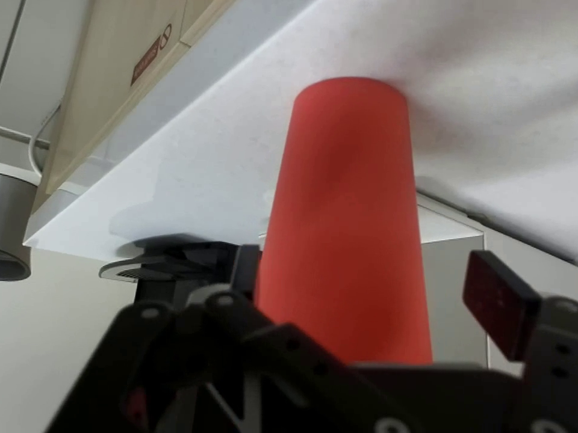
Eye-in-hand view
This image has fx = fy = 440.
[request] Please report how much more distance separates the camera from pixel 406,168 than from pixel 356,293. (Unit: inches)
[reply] 1.4 inches
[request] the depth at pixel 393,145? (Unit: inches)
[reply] 7.8 inches
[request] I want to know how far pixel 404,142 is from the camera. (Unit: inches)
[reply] 8.1 inches
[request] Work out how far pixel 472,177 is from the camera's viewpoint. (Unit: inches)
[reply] 12.0 inches
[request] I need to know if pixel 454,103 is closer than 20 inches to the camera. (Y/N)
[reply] Y
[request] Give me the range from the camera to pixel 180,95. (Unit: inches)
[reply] 10.4 inches
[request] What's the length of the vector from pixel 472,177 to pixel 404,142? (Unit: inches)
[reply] 4.8 inches
